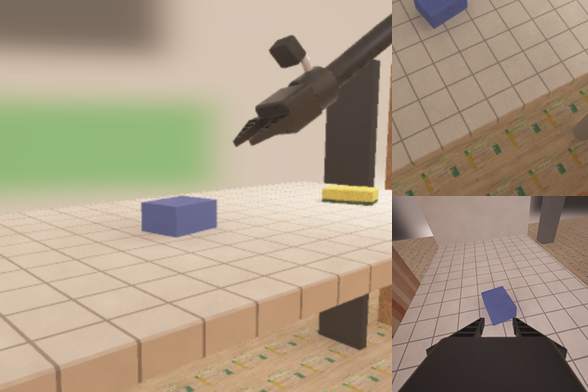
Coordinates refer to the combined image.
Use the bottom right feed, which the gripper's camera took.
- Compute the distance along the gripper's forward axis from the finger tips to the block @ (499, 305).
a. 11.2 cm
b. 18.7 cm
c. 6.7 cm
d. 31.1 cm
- a
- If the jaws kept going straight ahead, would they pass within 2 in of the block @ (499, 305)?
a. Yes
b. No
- a
